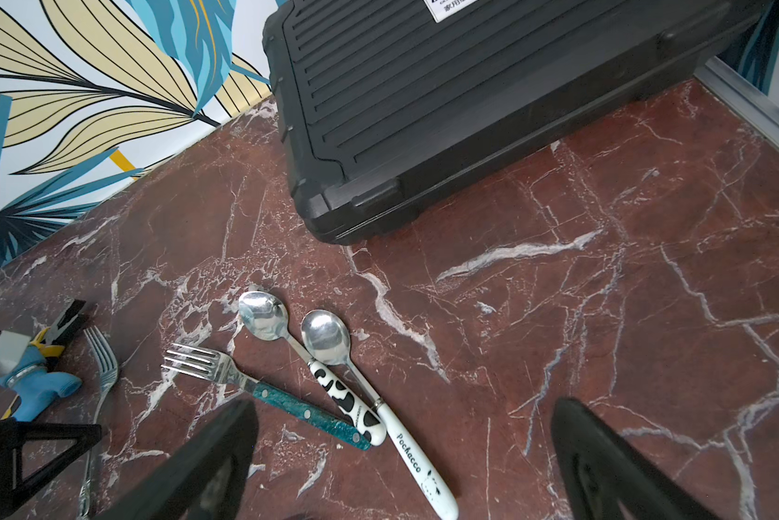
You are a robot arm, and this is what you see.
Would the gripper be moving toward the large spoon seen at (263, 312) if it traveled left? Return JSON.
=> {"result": true}
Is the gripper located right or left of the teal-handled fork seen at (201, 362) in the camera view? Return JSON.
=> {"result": "right"}
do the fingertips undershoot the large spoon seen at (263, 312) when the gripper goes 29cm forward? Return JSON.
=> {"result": false}
